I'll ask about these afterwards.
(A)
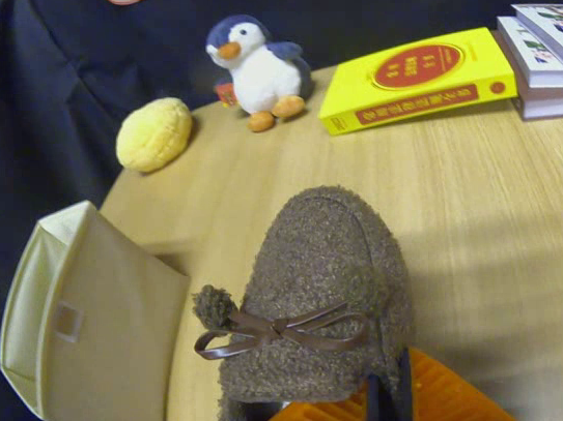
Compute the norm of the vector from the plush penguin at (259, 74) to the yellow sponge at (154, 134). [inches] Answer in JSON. {"value_in": 9.4}
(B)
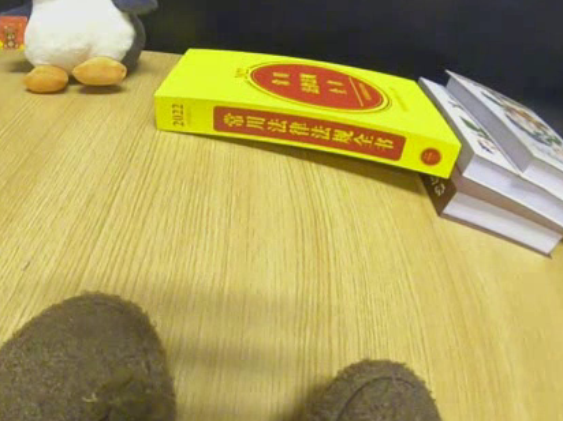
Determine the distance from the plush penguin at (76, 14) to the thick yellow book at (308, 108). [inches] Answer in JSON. {"value_in": 10.3}
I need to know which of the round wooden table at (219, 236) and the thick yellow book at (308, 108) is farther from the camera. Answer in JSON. {"value": "thick yellow book"}
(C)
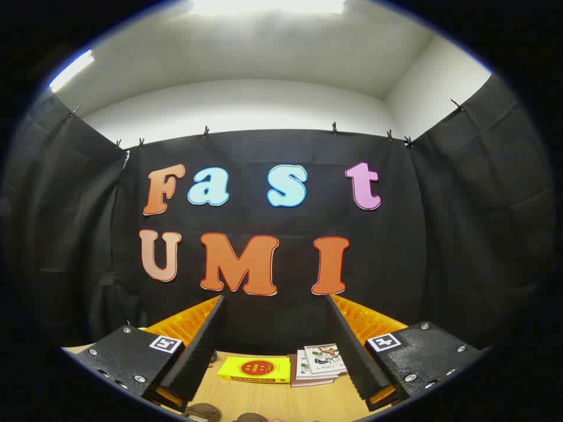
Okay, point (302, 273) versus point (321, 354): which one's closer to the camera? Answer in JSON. {"value": "point (321, 354)"}
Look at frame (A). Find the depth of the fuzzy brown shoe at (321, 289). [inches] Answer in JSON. {"value_in": 5.8}
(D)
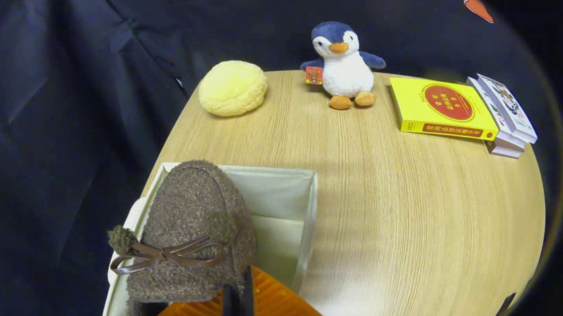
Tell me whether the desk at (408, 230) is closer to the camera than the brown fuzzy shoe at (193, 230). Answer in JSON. {"value": false}
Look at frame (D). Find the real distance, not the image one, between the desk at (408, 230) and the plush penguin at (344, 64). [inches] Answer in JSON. {"value_in": 15.2}
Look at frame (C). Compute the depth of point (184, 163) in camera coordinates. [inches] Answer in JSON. {"value_in": 41.9}
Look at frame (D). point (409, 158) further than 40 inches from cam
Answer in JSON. {"value": false}
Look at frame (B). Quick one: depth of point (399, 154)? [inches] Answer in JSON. {"value_in": 15.2}
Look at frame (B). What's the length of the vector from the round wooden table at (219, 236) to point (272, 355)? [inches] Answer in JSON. {"value_in": 4.0}
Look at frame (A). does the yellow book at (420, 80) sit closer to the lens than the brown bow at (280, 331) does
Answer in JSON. {"value": false}
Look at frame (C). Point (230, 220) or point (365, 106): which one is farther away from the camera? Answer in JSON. {"value": "point (365, 106)"}
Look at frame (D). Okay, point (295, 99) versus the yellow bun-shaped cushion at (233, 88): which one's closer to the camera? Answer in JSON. {"value": "yellow bun-shaped cushion at (233, 88)"}
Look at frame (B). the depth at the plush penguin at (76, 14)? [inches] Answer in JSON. {"value_in": 15.7}
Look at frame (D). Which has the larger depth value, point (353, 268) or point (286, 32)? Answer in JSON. {"value": "point (286, 32)"}
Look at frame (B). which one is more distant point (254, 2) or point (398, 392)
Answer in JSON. {"value": "point (254, 2)"}
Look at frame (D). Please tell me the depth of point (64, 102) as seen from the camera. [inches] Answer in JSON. {"value_in": 16.4}
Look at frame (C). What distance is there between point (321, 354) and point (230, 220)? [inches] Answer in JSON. {"value_in": 32.2}
